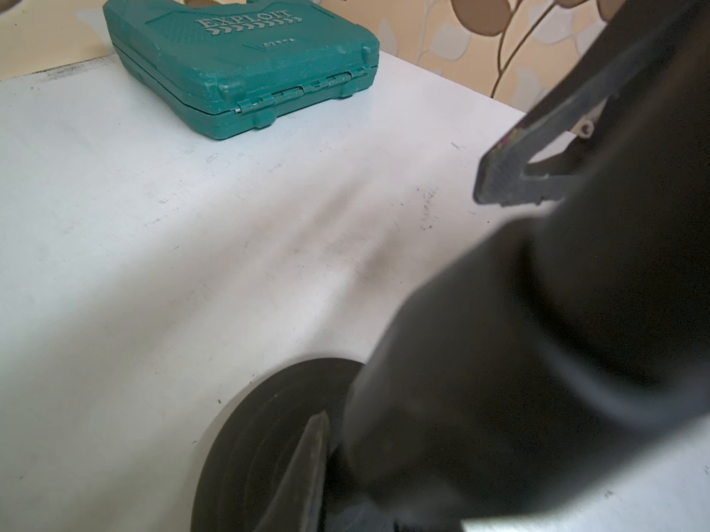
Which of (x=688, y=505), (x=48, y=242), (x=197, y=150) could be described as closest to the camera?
(x=688, y=505)

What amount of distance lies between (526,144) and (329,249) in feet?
0.497

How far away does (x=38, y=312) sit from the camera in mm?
170

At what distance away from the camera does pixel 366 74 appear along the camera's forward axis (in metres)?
0.368

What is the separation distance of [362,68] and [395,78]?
3.77 inches

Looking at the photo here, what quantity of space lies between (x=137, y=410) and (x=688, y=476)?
0.306 metres

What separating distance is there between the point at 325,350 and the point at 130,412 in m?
0.100

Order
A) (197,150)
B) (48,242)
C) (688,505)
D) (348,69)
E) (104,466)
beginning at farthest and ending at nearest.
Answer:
1. (348,69)
2. (197,150)
3. (48,242)
4. (688,505)
5. (104,466)

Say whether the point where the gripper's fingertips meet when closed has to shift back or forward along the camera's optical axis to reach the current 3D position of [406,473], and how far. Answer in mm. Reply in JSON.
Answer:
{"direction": "back", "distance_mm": 37}

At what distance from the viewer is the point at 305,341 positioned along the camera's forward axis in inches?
7.18

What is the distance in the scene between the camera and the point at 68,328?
0.167 meters

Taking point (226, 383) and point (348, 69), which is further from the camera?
point (348, 69)

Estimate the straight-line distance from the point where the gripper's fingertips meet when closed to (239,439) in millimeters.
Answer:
76

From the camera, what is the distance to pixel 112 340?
167mm

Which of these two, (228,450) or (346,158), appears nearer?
(228,450)

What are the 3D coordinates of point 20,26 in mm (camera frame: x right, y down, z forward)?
(-336, -226, 304)

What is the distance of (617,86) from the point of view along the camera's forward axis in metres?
0.099

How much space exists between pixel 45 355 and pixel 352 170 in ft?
0.806

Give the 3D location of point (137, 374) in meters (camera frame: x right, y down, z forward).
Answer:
(-0.115, 0.054, 0.159)

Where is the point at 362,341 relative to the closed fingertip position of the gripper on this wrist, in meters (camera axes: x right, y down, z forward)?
(0.003, -0.006, 0.093)

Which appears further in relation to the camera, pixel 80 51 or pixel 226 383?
pixel 80 51

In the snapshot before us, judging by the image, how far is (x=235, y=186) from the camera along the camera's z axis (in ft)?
0.828

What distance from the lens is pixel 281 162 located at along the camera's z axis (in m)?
0.281

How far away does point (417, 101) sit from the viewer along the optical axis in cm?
39.9

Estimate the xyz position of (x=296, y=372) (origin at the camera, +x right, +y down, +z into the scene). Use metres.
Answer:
(-0.031, 0.054, 0.160)

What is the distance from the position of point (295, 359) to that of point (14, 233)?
0.201 m

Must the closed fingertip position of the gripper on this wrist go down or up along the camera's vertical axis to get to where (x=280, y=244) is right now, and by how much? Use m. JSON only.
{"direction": "up", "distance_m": 0.065}
